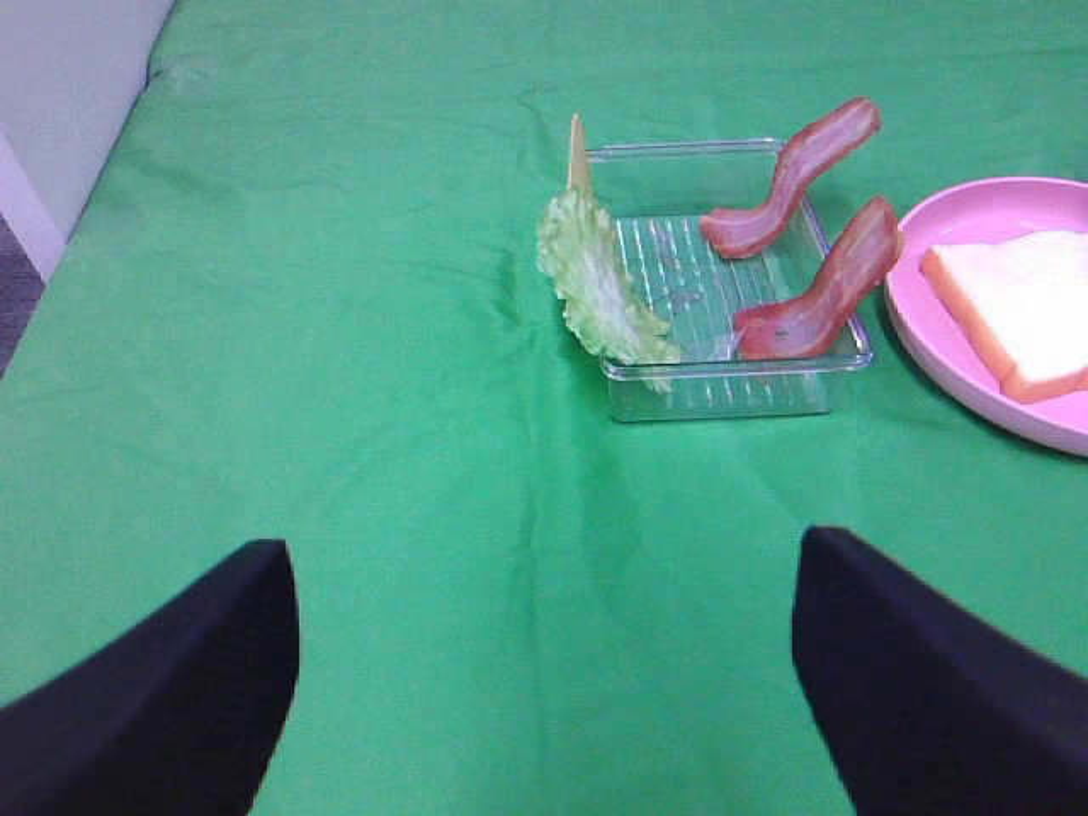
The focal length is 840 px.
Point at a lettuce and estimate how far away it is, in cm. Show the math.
Location: (606, 315)
Endpoints: (551, 202), (639, 363)
Apparent size = √((639 - 551)² + (363 - 202)²) = 183 px
Physical size ≈ 9.5 cm
Depth = focal length × physical size / apparent size = 840 × 9.5 / 183 = 43.6 cm
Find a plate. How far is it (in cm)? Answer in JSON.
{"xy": [988, 211], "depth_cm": 53.6}
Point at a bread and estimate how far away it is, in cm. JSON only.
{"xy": [1014, 293], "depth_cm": 47.2}
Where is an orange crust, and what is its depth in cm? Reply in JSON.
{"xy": [983, 340], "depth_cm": 46.6}
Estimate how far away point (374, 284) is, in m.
0.52
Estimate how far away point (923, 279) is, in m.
0.51
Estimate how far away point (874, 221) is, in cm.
41.8
